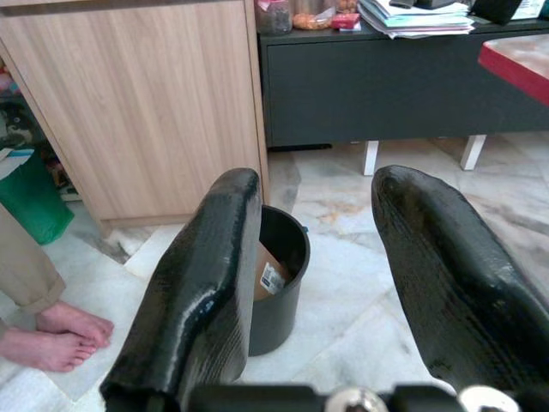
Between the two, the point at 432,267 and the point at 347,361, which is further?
the point at 347,361

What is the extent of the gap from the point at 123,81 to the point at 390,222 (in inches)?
35.85

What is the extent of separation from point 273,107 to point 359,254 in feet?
1.722

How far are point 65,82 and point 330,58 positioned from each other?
0.687m

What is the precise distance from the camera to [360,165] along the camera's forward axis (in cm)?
143.2

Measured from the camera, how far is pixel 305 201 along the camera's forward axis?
1.292 m

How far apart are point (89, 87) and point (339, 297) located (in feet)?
2.778

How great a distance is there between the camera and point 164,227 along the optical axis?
122.2 cm

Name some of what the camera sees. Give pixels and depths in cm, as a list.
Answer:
- bin (287, 249): 86.8 cm

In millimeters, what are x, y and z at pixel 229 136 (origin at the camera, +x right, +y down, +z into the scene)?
(-104, -174, 958)

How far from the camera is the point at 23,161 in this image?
3.805 feet

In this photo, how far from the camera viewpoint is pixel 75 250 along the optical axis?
117.3cm

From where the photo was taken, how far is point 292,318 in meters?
0.834

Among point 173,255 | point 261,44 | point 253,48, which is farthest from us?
point 261,44

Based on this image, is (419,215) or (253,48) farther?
(253,48)

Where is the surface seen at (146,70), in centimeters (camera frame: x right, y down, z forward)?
(-29.0, -31.1, 84.2)

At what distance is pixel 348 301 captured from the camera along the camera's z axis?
3.131ft

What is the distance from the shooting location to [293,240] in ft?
2.745
